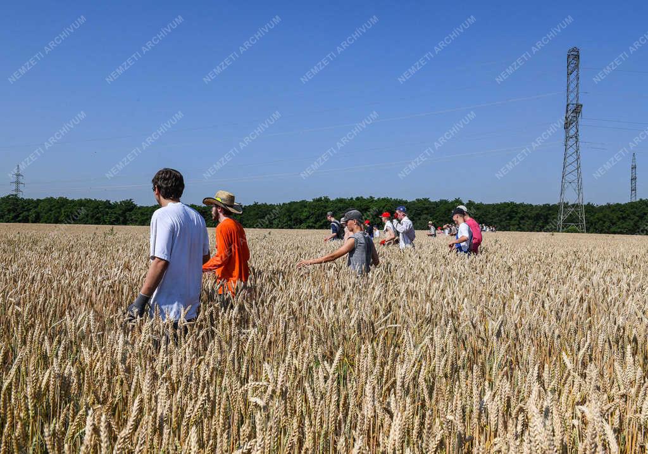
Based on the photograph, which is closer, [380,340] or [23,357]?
[23,357]

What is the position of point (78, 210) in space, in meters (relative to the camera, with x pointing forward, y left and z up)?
(48.91, 26.45, 1.77)

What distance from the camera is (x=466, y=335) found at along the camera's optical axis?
302 centimetres

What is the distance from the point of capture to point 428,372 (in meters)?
2.36

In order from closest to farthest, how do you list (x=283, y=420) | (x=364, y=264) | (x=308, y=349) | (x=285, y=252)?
(x=283, y=420) → (x=308, y=349) → (x=364, y=264) → (x=285, y=252)

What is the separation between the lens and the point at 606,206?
5050cm

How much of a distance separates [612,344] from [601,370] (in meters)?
0.17

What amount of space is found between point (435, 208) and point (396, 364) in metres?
49.9

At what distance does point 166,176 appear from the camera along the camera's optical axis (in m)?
3.04

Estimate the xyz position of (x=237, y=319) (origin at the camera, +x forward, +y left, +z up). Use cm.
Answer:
(329, 63, -67)

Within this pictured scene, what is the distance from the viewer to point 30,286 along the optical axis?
4340 millimetres

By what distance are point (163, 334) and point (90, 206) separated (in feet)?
170

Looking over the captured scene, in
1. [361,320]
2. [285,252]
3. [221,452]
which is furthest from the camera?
[285,252]

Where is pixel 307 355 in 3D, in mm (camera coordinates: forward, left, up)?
(2004, 71, -568)

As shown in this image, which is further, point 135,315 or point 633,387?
point 135,315

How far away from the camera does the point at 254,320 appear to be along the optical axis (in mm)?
3389

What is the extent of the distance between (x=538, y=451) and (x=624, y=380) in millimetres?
883

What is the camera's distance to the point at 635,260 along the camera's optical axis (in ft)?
32.0

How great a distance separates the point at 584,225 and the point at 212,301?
5156 cm

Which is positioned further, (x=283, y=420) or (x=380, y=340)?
(x=380, y=340)

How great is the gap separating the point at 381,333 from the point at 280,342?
2.38ft

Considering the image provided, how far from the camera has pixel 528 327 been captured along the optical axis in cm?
302

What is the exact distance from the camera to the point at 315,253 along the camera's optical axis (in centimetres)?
1069
